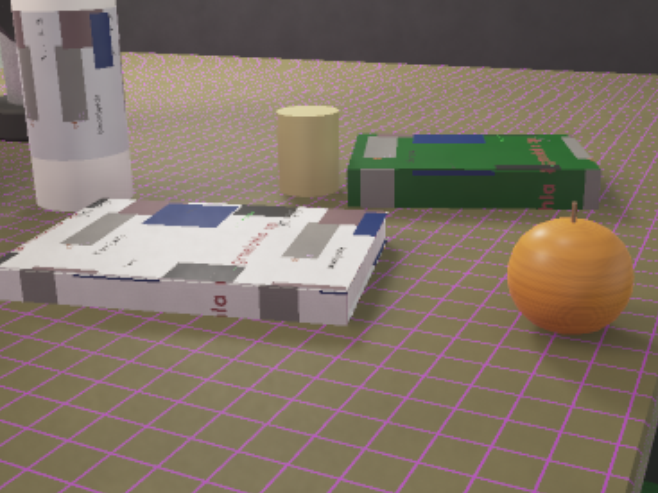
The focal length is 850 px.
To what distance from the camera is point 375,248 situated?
0.54 meters

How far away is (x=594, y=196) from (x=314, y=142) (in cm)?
21.7

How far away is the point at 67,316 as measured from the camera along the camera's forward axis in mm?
469

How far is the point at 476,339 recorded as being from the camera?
43.2 centimetres

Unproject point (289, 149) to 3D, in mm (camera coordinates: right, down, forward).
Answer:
(-32, -77, 679)

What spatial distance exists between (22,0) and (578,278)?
44.3 cm

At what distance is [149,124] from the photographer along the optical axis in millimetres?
990

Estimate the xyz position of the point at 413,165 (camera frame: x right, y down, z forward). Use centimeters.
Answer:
(6.4, -6.2, 65.2)

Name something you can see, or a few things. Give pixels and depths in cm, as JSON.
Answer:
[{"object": "bottle", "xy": [65, 29], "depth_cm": 61.6}, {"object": "cylinder", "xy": [309, 151], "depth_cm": 67.5}, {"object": "book", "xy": [472, 172], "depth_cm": 63.9}]

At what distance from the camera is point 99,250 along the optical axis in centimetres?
51.2

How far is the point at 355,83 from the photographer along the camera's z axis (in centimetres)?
126.9

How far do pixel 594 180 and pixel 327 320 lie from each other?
11.08 inches

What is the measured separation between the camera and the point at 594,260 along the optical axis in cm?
40.5

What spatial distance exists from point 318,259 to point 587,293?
15.5 cm

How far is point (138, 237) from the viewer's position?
533 mm
